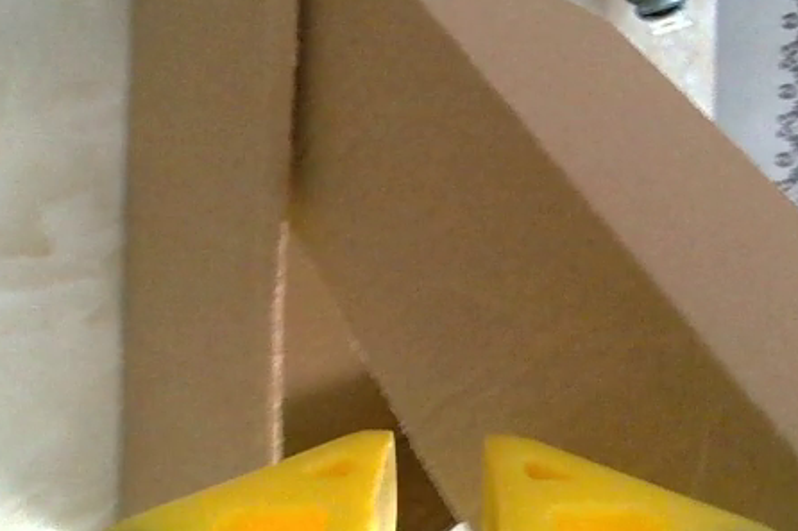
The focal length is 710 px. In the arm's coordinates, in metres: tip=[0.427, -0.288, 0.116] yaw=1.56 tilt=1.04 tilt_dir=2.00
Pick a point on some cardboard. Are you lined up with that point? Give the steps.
Cardboard: pixel (550, 258)
Going straight down, the gripper lands at: (54, 354)
Offset right in the picture ≈ 0.015 m
Offset up in the picture ≈ 0.027 m
Picture right, in the arm's axes = (cos(yaw), sin(yaw)) = (cos(1.56), sin(1.56)) = (0.011, 1.000)
Picture up, in the arm's axes = (-sin(yaw), cos(yaw)) = (-1.000, 0.011)
Move = offset right · picture right + offset up · picture up = 0.015 · (0.011, 1.000) + 0.027 · (-1.000, 0.011) = (-0.027, 0.015) m
New position = tip + move = (0.427, -0.288) + (-0.027, 0.015) = (0.400, -0.273) m
Length of the move = √((-0.027)² + 0.015²) = 0.031 m
Lined up (within 0.02 m)? 0.031 ≥ 0.02, so no
